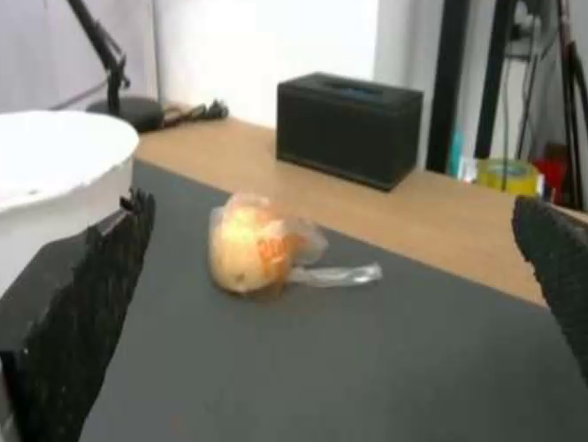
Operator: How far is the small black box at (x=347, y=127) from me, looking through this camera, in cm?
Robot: 63.1 cm
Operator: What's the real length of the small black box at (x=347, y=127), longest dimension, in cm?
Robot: 22.1 cm
